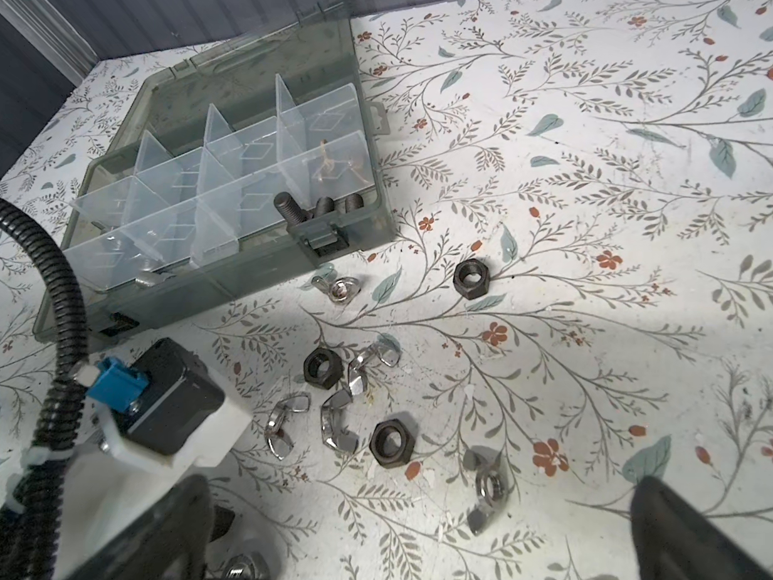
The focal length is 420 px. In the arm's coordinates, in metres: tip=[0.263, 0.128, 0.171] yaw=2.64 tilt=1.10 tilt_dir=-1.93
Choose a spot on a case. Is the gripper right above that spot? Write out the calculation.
Case: at (259, 274)
Spot straight below the gripper: (505, 549)
Gap right in the image ≈ -0.173 m
Gap up in the image ≈ 0.170 m
Image right, in the arm's axes = (cos(yaw), sin(yaw)) = (cos(2.64), sin(2.64)) = (-0.877, 0.481)
Image up, in the arm's axes = (-sin(yaw), cos(yaw)) = (-0.481, -0.877)
Move = gap right × image right + gap up × image up = -0.173 × (-0.877, 0.481) + 0.170 × (-0.481, -0.877) = (0.070, -0.232) m
New position = tip + move = (0.263, 0.128) + (0.070, -0.232) = (0.333, -0.104) m
Distance to move = √(0.070² + (-0.232)²) = 0.242 m
Lined up (within 0.02 m)? 0.242 ≥ 0.02, so no
